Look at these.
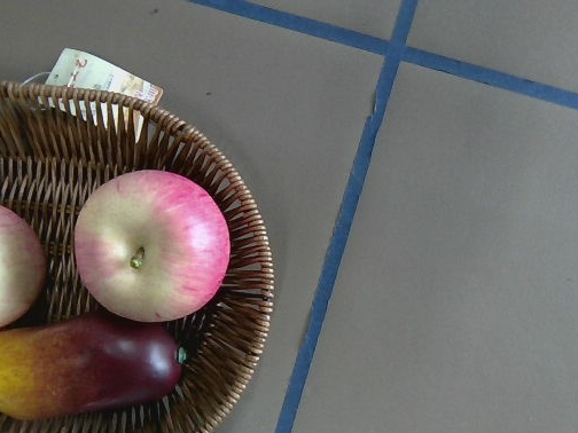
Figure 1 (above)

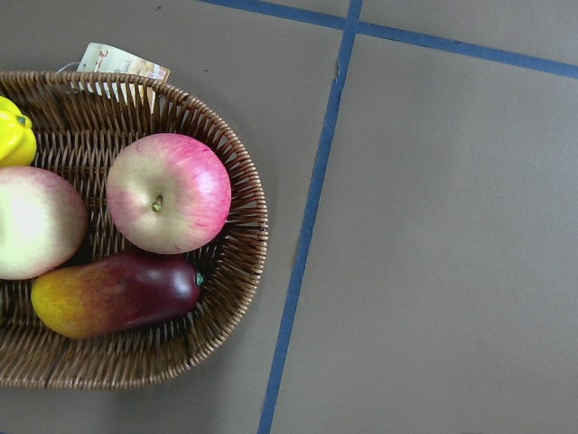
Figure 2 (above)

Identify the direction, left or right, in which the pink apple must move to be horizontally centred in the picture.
right
